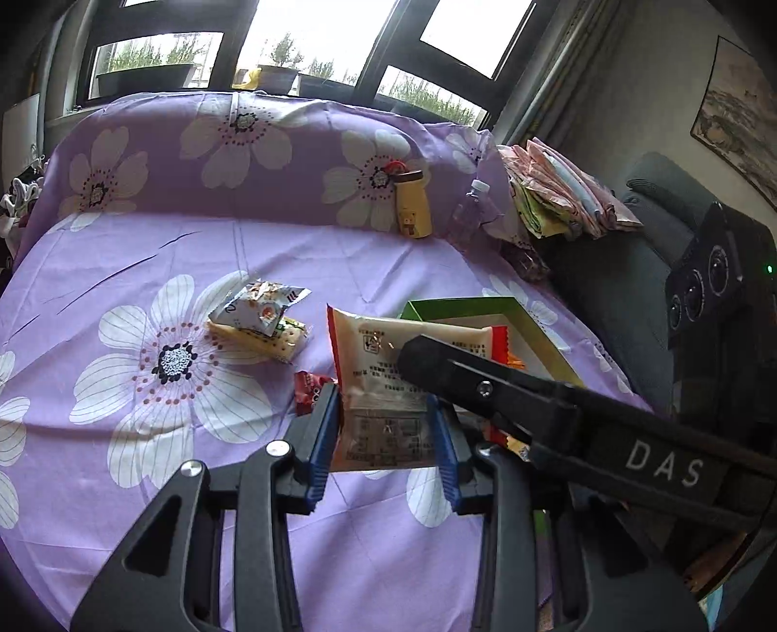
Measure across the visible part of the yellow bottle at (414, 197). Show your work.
Actual size ≈ 6.7 cm
Endpoints: (394, 203), (426, 195)
Size in the image = √((426 − 394)² + (203 − 195)²) = 33 px
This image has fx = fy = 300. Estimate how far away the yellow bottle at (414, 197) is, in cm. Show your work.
Depth = focal length × actual size / size in the image = 300 × 6.7 / 33 = 60.9 cm
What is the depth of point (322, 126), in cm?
47.7
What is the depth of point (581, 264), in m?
0.754
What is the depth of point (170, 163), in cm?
37.1
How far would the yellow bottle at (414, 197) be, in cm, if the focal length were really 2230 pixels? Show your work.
Depth = focal length × actual size / size in the image = 2230 × 6.7 / 33 = 452.8 cm
